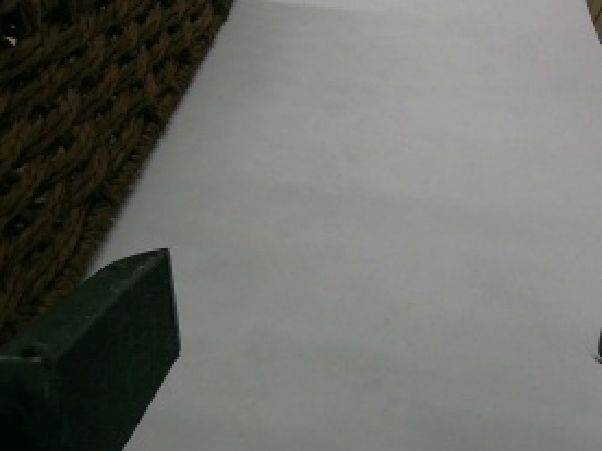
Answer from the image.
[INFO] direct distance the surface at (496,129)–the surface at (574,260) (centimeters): 8.0
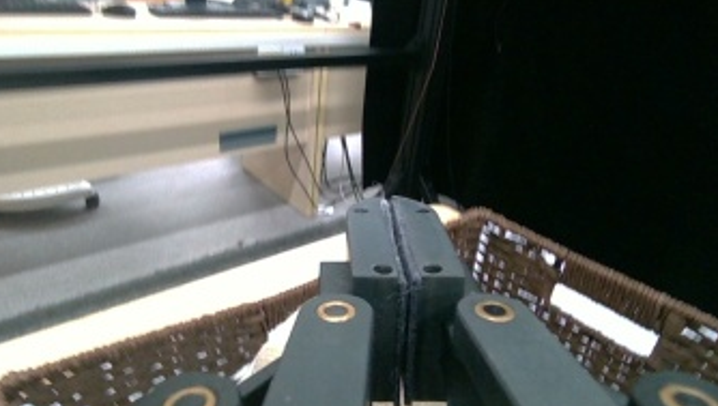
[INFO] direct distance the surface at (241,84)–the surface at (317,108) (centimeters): 32.5
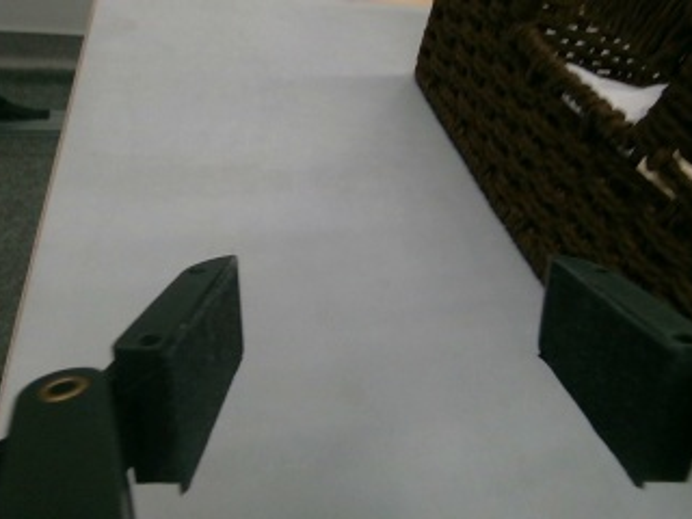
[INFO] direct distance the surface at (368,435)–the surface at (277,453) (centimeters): 3.0
